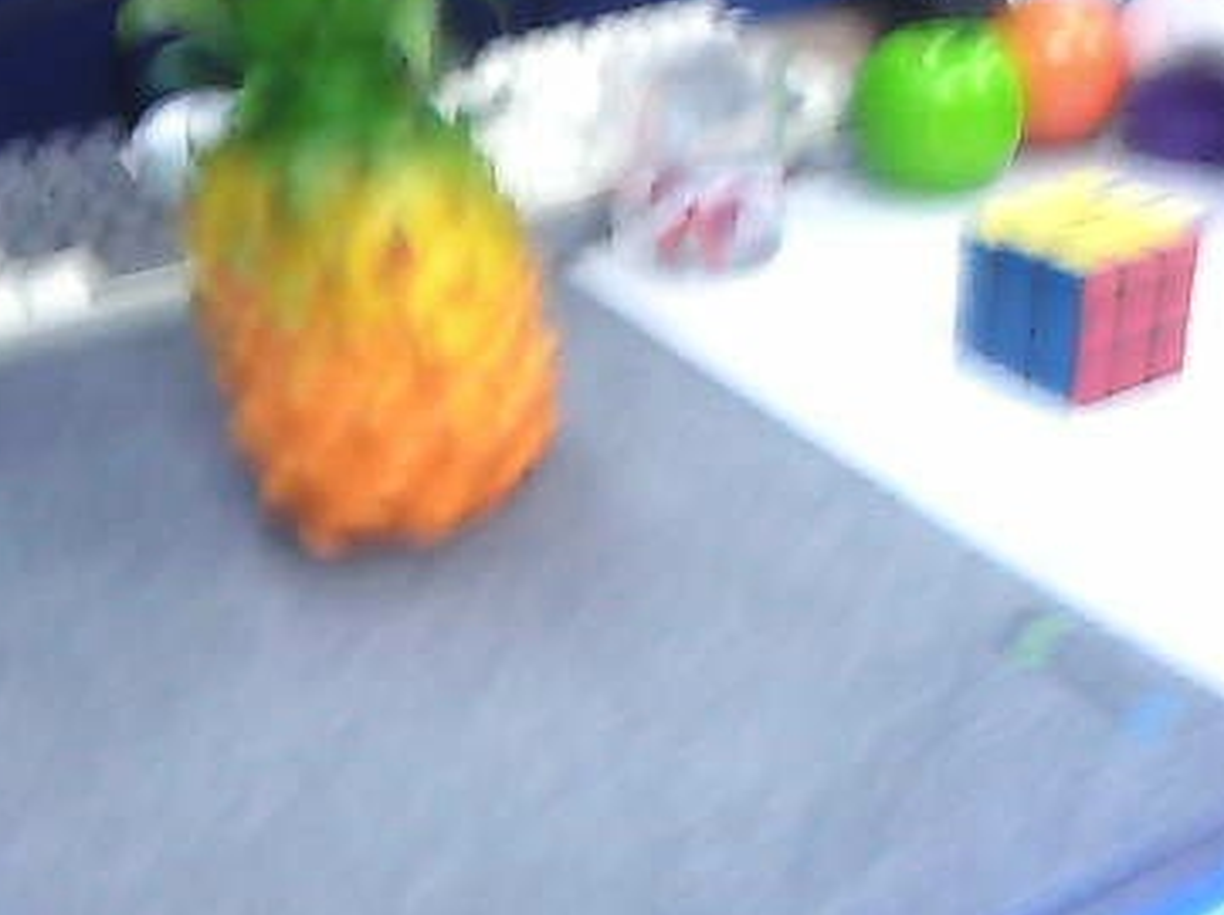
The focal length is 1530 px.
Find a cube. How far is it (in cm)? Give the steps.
Position in the image: (1076, 299)
Edge pixels: (964, 270), (1190, 300)
Apparent size = √((1190 - 964)² + (300 - 270)²) = 228 px
True size ≈ 7.6 cm
Distance from the camera = focal length · true size / apparent size = 1530 · 7.6 / 228 = 51.0 cm
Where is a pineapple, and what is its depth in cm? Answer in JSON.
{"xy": [374, 330], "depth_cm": 39.6}
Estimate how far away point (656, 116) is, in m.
0.621
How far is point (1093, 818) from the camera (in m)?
0.310
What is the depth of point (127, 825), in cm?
32.6
